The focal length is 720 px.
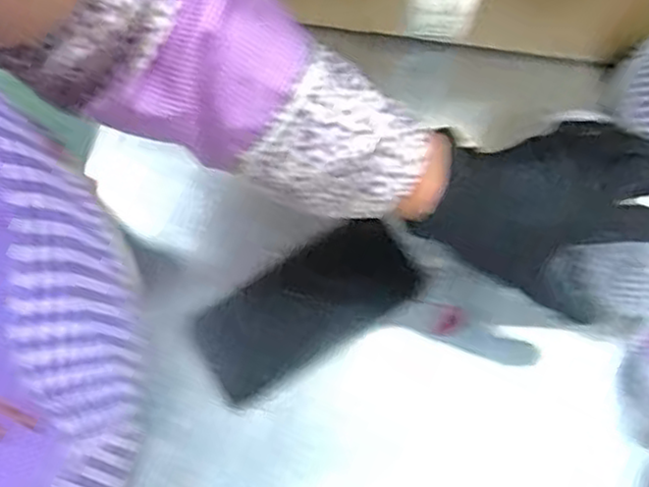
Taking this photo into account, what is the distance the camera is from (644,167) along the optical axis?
1.438ft

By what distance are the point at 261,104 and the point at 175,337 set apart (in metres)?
0.213

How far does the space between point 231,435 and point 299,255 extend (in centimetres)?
13.9

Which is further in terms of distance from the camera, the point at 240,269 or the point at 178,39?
the point at 240,269

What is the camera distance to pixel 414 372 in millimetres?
524

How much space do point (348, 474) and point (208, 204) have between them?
0.227 metres

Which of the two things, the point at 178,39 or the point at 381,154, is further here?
the point at 381,154

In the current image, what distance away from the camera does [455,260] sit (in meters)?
0.535

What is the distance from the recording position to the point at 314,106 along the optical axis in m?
0.393

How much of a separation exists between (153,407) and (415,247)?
0.218m

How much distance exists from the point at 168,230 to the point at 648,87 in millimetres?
370

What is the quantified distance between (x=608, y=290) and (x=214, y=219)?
0.289 metres

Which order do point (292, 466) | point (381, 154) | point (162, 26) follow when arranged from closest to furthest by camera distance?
1. point (162, 26)
2. point (381, 154)
3. point (292, 466)

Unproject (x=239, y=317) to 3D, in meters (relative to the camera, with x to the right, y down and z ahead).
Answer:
(-0.063, 0.054, 0.533)

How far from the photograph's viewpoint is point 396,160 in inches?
16.02

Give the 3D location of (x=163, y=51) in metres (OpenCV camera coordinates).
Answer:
(-0.081, -0.096, 0.365)

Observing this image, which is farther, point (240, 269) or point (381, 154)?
point (240, 269)

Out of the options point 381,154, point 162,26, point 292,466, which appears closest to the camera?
point 162,26

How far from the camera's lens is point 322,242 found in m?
0.546

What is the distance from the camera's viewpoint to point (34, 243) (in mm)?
255

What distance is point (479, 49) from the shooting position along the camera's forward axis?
59.1 centimetres

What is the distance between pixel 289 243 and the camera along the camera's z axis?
21.58 inches

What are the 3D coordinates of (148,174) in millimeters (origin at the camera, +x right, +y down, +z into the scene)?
(-135, -53, 561)
